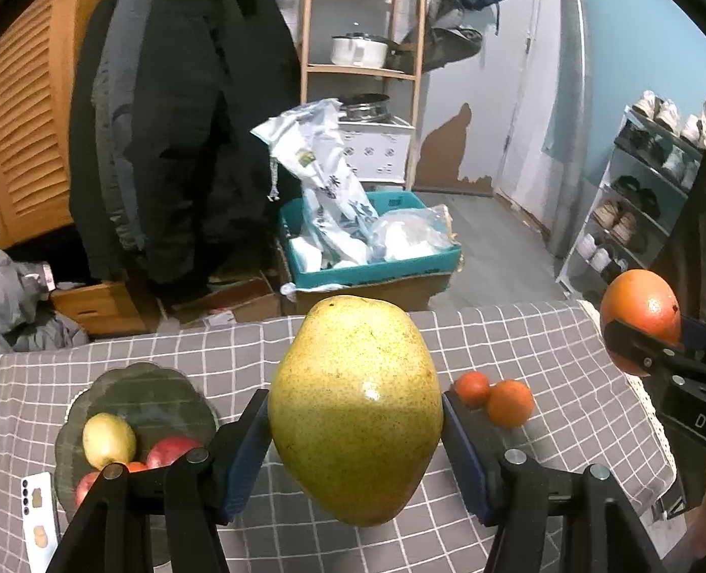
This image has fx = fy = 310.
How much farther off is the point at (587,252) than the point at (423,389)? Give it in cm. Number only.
92.5
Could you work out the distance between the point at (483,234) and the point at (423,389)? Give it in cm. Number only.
154.3
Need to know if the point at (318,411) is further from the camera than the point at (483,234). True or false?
false
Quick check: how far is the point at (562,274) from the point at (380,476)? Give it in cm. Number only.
147.8
